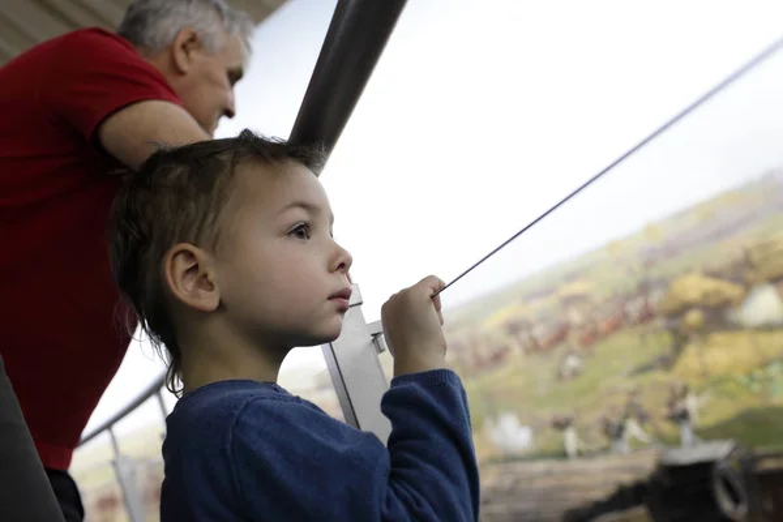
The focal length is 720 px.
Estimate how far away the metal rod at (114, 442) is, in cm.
201.0
